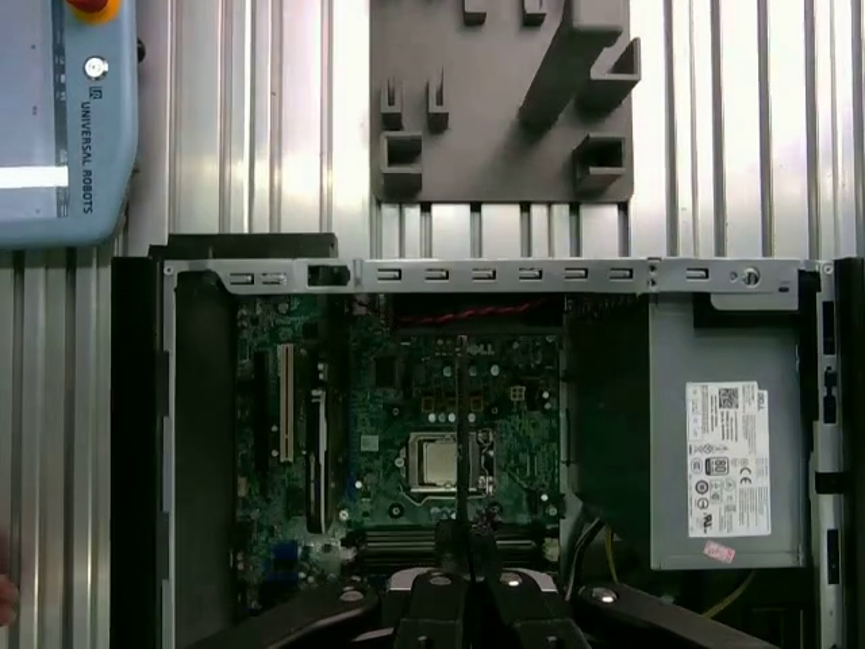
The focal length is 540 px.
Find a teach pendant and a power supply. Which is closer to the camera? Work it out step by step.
Teach pendant: at (62, 122), depth ≈ 38.1 cm
Power supply: at (703, 431), depth ≈ 26.8 cm
Depths: 26.8 < 38.1
Closer: power supply
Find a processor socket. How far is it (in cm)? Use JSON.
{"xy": [435, 460], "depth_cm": 40.0}
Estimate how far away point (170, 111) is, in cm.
42.1
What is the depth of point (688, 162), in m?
0.431
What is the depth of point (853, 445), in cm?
25.9
